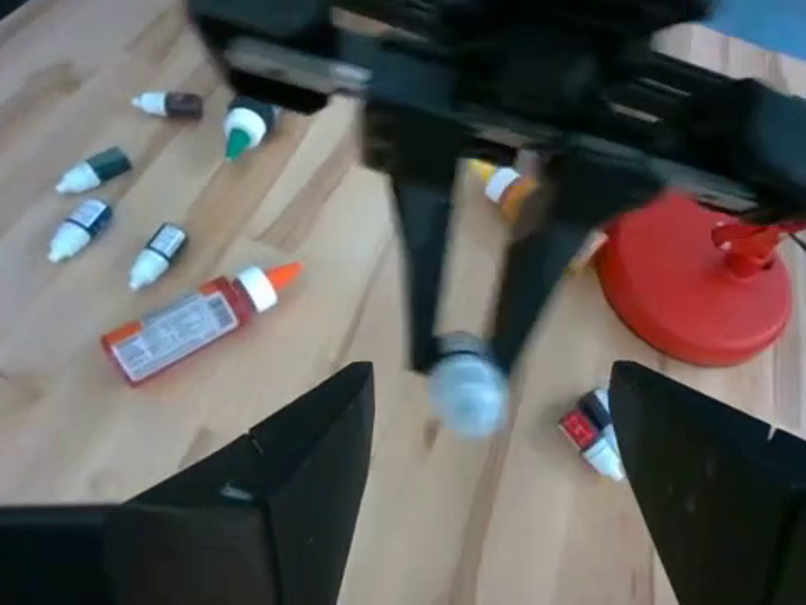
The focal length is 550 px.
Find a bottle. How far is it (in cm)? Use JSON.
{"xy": [144, 345], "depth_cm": 30.2}
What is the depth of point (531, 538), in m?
0.314
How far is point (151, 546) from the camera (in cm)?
3.8
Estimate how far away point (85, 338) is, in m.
0.329
